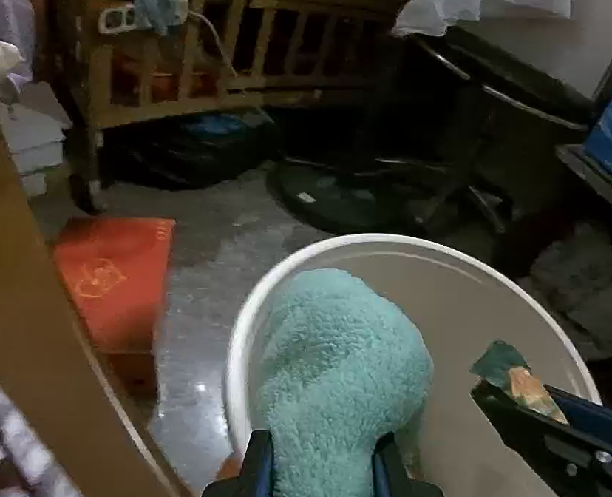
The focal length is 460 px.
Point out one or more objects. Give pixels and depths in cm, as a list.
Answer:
- red box (113, 282): 70.6 cm
- teal fluffy cloth (340, 387): 10.5 cm
- white bin (245, 313): 25.9 cm

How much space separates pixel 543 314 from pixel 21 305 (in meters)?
0.371

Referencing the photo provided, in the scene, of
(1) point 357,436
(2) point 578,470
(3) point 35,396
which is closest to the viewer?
(1) point 357,436

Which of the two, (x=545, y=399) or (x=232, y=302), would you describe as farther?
(x=232, y=302)

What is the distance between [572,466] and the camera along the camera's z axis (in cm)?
12.1

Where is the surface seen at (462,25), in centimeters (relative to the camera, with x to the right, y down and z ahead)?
(36.0, -55.2, 95.9)

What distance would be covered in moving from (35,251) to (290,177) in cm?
94.6

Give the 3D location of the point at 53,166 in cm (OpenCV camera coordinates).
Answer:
(-56.7, -21.0, 91.4)

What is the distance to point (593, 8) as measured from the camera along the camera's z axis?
2.564 ft

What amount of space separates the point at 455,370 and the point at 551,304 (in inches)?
24.17

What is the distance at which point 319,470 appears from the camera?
9.0 cm

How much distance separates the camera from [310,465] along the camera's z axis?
3.61 inches

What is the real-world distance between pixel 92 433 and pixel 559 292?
0.926 meters

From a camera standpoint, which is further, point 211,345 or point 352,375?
point 211,345

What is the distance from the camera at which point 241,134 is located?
1.086m

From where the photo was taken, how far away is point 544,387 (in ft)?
0.547

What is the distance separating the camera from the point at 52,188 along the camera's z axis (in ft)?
3.106

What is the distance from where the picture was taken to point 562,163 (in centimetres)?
83.4
